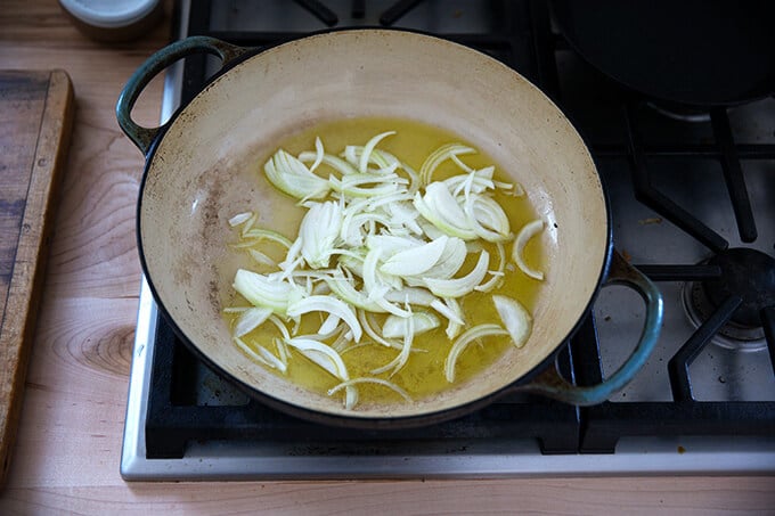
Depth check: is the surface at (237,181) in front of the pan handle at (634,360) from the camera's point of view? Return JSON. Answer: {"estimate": false}
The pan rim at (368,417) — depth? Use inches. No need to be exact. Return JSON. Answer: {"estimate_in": 30}
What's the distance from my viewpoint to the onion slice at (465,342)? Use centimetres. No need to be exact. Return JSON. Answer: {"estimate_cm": 86}
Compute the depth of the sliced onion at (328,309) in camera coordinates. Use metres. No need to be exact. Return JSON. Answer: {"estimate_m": 0.86}
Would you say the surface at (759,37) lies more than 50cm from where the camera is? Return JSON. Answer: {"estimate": true}
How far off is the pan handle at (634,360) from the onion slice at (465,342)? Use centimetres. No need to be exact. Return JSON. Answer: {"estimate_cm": 13}
